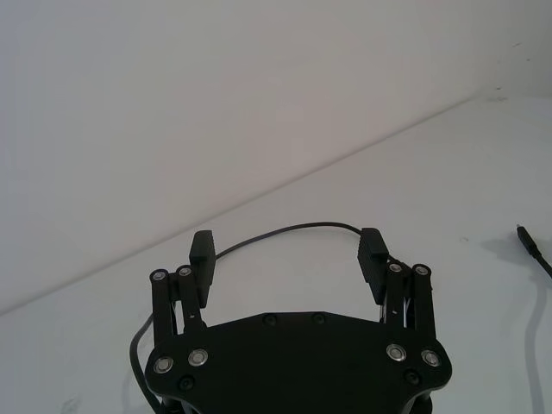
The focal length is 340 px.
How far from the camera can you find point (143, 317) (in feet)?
1.195

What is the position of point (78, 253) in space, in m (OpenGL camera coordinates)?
(-0.248, -0.057, -0.426)

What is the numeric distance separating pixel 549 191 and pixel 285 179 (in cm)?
34.4

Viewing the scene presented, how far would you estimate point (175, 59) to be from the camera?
0.402 metres

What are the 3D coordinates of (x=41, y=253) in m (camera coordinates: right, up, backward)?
(-0.281, -0.054, -0.405)

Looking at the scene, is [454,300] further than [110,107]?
No

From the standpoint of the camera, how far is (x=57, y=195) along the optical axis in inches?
15.43

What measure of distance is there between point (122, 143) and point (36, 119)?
0.088 meters

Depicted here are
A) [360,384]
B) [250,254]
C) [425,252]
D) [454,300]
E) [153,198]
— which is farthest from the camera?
[153,198]

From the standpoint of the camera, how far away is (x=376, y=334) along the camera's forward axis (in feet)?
0.345

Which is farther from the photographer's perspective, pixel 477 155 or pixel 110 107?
pixel 477 155

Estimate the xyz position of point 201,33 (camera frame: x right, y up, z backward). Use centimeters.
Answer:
(-8.8, 20.9, -40.3)

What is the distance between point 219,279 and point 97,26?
292 mm

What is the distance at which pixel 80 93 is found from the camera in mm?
368

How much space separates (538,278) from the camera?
29.0cm

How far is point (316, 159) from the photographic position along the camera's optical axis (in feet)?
1.846

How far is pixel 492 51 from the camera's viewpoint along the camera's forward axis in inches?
27.78

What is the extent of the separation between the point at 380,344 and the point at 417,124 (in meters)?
0.628

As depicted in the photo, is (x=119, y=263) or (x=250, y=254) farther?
(x=119, y=263)

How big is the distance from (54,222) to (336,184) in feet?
1.191

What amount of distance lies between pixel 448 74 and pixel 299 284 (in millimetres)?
570

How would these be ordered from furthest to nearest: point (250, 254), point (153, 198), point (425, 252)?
point (153, 198) → point (250, 254) → point (425, 252)

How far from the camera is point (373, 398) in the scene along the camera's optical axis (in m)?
0.087
